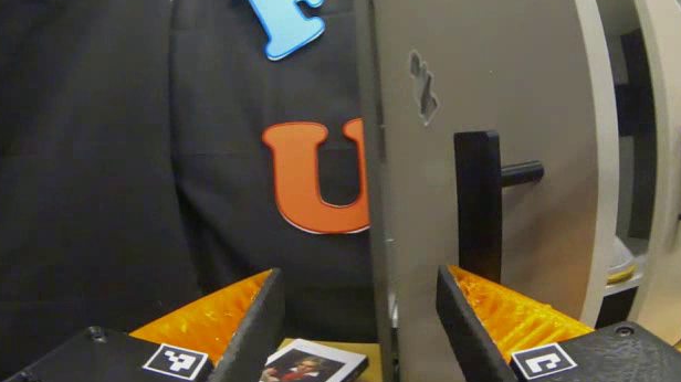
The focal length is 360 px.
depth at pixel (316,365) - 639 mm
true distance pixel (254,168) to pixel (303,136) - 152 mm
pixel (269,311) range from camera - 126 mm
farther from camera (pixel (222,51) vs pixel (92,41)) - pixel (222,51)
depth at pixel (254,168) - 848 mm
real distance pixel (316,365) to pixel (269,311) - 625 mm
